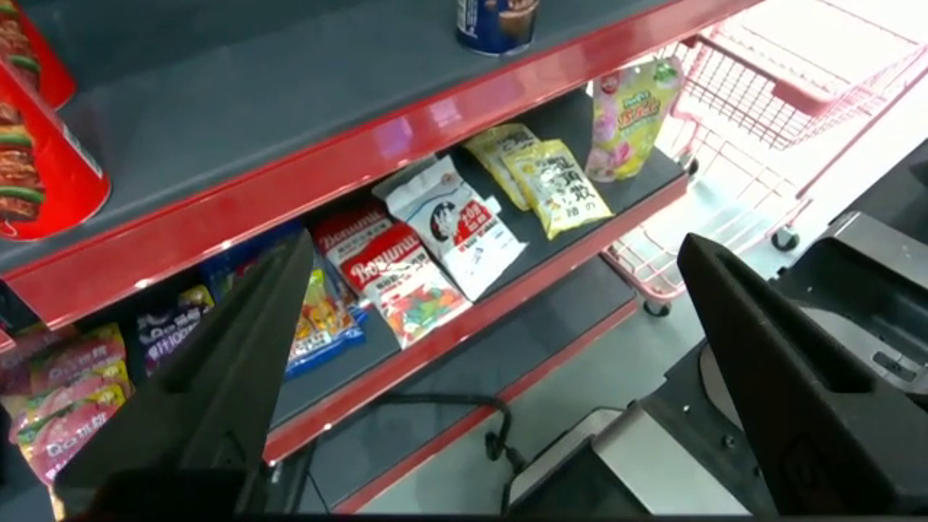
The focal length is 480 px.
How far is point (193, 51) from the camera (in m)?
0.378
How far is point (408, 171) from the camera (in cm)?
79.3
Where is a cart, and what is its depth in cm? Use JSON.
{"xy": [780, 102], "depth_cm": 75.7}
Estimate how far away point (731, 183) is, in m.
1.493
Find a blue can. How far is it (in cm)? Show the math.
Pixel: (508, 34)
Edges: (458, 27), (534, 27)
Apparent size = 534 − 458 = 76 px
Real size ≈ 6.0 cm
Distance = focal length × real size ÷ apparent size = 480 × 6.0 ÷ 76 = 37.9 cm
